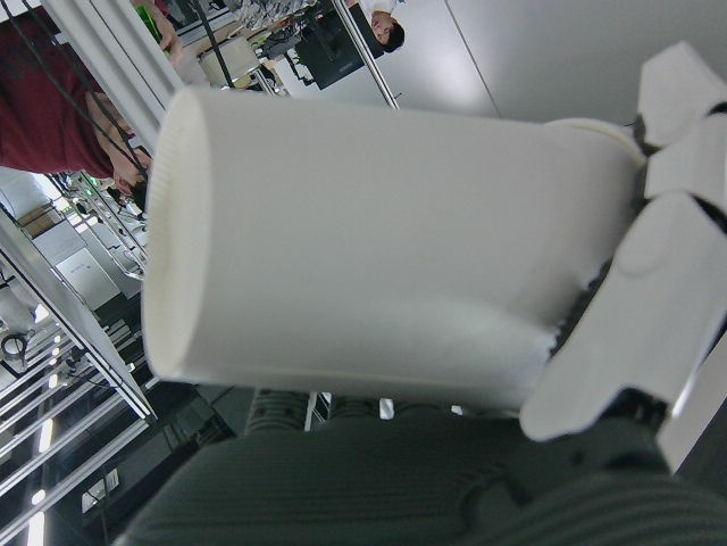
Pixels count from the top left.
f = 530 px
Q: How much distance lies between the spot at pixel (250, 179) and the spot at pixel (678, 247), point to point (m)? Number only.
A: 0.079
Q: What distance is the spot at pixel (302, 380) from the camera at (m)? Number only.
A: 0.132
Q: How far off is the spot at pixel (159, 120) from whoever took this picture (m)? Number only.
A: 0.487
